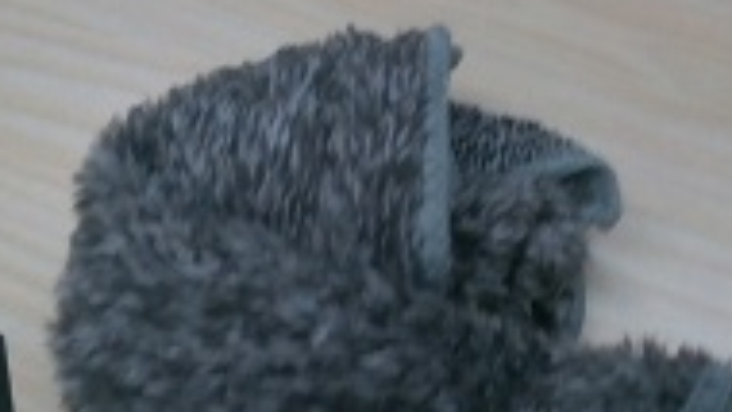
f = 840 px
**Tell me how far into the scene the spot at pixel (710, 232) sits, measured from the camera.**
It's 20.1 centimeters away.

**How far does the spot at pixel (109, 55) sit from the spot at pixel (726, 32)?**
roughly 17.3 centimeters

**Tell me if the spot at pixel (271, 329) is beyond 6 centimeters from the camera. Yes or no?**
Yes.

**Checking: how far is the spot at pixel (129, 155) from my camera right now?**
15.8 centimeters from the camera.

